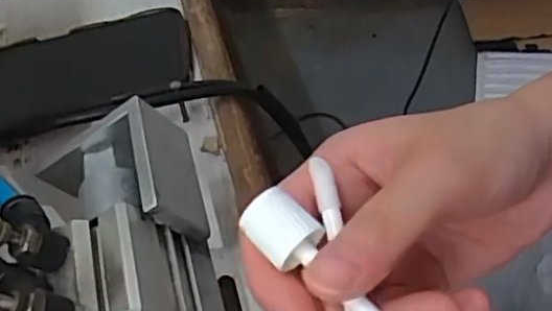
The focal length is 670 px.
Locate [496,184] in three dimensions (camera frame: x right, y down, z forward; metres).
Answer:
(0.071, 0.009, 0.210)

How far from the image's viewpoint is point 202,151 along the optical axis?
39.3 cm

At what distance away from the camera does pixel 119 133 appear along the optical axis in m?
0.30

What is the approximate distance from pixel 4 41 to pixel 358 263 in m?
0.38

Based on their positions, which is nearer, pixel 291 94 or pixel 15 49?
pixel 15 49

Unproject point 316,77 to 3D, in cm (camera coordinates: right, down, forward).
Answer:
(9.2, -17.8, 151.6)

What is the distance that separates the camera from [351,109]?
1577mm

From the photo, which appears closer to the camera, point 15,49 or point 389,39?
point 15,49

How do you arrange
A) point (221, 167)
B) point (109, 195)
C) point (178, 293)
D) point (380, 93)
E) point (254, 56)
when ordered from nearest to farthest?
1. point (178, 293)
2. point (109, 195)
3. point (221, 167)
4. point (254, 56)
5. point (380, 93)

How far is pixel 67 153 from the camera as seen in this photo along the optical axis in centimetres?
30.6

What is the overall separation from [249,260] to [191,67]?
0.824 ft

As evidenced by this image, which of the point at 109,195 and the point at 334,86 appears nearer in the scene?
the point at 109,195

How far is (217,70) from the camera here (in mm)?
423

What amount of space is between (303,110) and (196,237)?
127.2 centimetres

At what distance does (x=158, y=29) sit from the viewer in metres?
0.46

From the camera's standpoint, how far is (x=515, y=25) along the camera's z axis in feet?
4.94

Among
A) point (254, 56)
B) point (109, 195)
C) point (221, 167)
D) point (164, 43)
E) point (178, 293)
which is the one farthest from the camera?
point (254, 56)

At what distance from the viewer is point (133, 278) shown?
23.5cm

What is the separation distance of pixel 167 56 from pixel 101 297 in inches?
9.58

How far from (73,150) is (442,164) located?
17.2cm

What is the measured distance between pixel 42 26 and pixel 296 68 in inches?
40.35

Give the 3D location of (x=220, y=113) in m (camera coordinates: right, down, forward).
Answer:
(-0.033, -0.025, 0.400)

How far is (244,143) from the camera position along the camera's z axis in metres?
0.38
